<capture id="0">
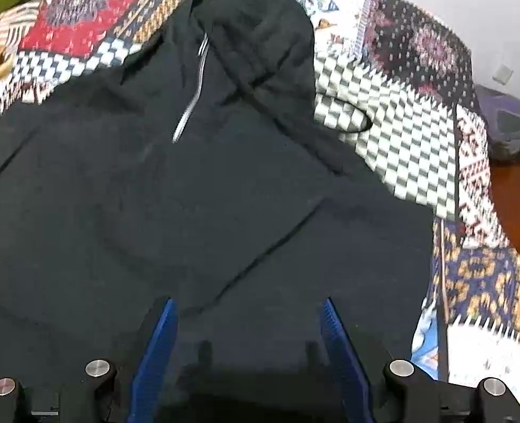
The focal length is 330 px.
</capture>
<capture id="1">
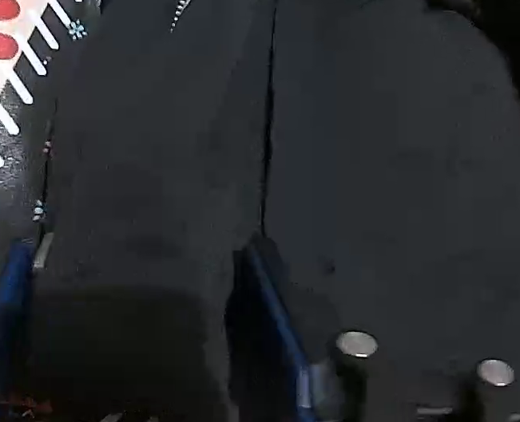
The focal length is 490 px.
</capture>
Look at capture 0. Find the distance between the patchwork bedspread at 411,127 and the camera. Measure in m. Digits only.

0.392

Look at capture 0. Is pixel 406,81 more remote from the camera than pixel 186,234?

yes

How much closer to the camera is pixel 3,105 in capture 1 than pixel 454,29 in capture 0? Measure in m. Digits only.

0.897

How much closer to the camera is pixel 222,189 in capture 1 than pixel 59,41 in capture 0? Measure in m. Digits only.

0.227

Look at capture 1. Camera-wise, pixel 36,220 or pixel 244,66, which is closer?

pixel 36,220

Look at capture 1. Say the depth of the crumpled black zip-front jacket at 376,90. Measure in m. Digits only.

0.172

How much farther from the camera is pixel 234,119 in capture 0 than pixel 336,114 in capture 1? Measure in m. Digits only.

0.119

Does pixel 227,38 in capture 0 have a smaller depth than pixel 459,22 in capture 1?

no

